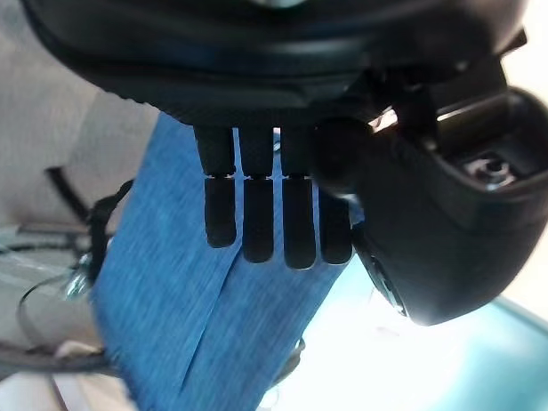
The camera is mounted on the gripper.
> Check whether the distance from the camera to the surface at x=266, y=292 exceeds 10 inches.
no
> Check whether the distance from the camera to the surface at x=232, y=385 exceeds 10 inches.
no
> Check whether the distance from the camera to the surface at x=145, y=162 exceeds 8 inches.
yes
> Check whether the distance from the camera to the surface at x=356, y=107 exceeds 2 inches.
yes
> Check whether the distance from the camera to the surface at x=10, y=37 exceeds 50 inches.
no
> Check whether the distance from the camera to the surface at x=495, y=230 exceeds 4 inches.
no
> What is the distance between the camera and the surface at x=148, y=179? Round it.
11 inches
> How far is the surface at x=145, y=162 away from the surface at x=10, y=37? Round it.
20 inches
